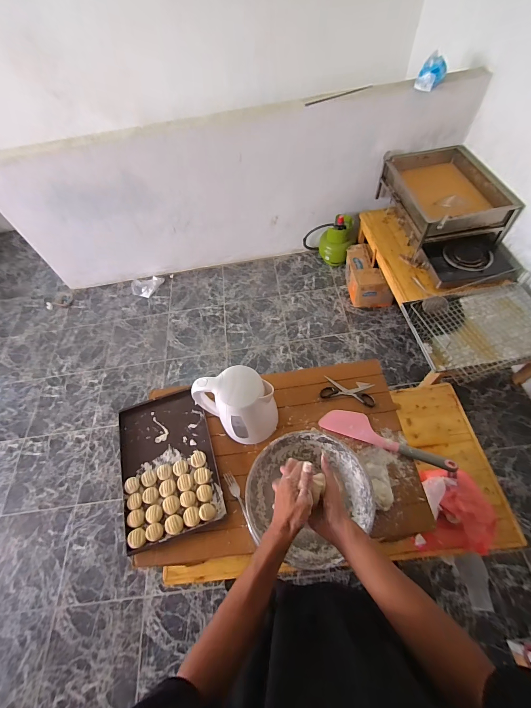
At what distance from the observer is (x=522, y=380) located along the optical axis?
1562mm

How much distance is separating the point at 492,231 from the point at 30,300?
3.048 metres

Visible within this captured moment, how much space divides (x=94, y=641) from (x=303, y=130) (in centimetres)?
255.2

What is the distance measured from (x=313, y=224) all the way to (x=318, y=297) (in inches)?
19.17

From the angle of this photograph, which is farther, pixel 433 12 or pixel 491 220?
pixel 433 12

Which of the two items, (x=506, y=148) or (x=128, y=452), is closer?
(x=128, y=452)

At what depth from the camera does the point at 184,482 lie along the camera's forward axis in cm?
75.0

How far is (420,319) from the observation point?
4.486 feet

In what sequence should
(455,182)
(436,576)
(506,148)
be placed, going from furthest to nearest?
1. (455,182)
2. (506,148)
3. (436,576)

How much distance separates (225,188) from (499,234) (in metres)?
1.526

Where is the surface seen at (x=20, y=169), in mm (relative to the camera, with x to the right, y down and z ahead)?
(-1351, -1016, 1642)

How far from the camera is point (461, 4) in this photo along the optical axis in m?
1.584

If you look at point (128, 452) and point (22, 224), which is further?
point (22, 224)

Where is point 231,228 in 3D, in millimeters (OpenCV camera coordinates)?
(-231, -861, 2035)

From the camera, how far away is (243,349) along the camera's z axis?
187.6 cm

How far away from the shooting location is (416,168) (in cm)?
176.0

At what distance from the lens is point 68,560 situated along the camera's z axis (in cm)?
134.4

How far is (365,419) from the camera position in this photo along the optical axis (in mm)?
798

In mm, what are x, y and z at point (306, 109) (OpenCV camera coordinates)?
(213, -1255, 1528)

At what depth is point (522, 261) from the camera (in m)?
1.440

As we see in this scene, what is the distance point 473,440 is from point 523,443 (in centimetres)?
49.9

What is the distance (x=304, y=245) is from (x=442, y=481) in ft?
5.596

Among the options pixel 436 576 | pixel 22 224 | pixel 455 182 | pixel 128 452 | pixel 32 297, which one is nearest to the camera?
pixel 128 452
